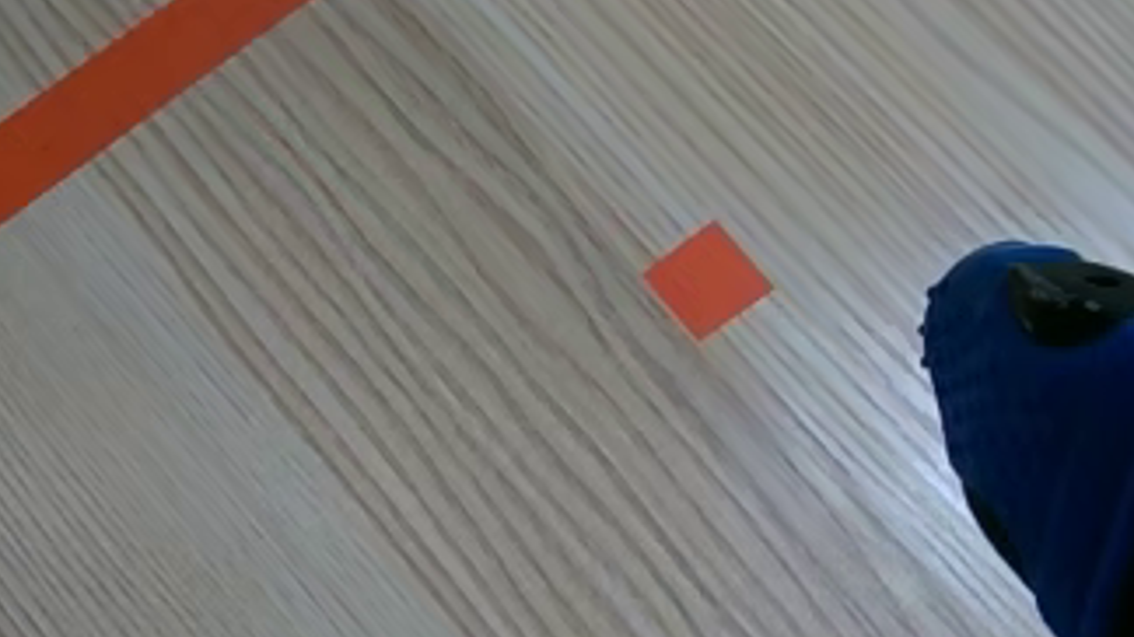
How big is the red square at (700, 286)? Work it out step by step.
True size ≈ 2.0 cm
Edge pixels: (670, 308), (744, 255)
Size in pixels = sqrt((744 - 670)^2 + (308 - 255)^2) = 91 px
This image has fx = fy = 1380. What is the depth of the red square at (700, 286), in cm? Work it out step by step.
Depth = focal length * true size / size in pixels = 1380 * 2.0 / 91 = 30.3 cm
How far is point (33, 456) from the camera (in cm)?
28.0
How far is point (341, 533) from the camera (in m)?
0.274
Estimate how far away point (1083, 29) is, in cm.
30.4
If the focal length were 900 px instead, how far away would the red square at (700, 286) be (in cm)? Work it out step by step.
Depth = focal length * true size / size in pixels = 900 * 2.0 / 91 = 19.8 cm
